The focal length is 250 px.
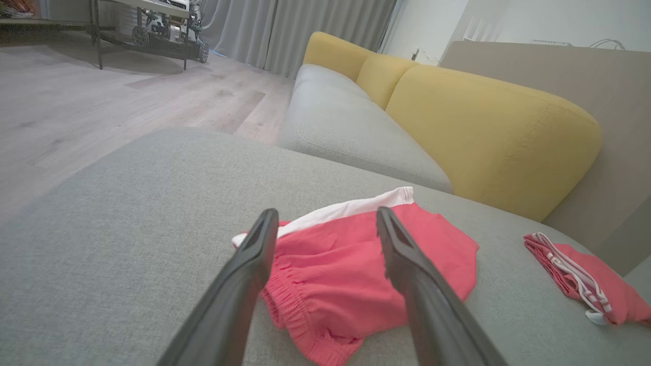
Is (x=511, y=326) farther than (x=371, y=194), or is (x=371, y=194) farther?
(x=371, y=194)

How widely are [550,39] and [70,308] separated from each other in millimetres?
1876

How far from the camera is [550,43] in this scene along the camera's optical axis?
3.960ft

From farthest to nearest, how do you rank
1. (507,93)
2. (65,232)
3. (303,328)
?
(507,93)
(65,232)
(303,328)

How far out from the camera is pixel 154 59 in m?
1.98

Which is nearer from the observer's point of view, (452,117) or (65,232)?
(65,232)

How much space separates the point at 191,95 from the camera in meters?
1.59

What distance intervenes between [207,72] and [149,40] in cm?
55.3

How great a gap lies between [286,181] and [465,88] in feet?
2.93

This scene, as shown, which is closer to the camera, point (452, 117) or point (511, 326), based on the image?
point (511, 326)

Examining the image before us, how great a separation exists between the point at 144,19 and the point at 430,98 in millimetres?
2603

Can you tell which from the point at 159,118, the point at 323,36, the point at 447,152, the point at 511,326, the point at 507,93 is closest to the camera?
the point at 511,326

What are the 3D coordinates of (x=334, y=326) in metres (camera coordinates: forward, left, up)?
(0.178, -0.008, -0.108)

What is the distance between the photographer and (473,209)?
1.681 ft

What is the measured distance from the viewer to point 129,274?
0.19m

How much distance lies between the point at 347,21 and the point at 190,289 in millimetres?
3599

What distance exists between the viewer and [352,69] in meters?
2.54

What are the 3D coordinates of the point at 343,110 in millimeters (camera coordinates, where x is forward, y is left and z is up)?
(999, -74, 265)

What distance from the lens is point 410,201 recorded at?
16.11 inches

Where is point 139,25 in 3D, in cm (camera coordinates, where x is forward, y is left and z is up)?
(209.4, 161.1, 131.8)

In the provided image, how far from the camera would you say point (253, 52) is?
3.17 meters

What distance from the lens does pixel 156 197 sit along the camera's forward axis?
10.69 inches

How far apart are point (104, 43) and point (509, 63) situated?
278.8cm
